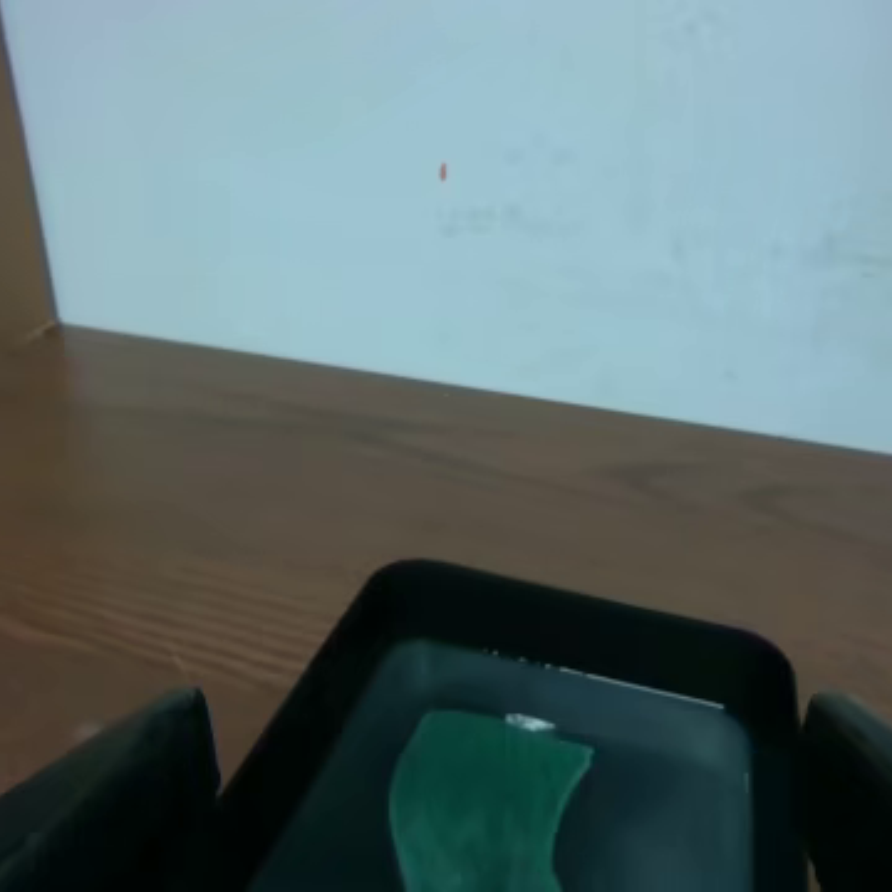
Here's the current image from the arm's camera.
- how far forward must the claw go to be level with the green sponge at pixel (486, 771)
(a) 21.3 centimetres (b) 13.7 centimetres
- (b)
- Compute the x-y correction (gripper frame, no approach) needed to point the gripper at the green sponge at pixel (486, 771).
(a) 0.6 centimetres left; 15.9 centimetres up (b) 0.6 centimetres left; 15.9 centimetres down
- (b)
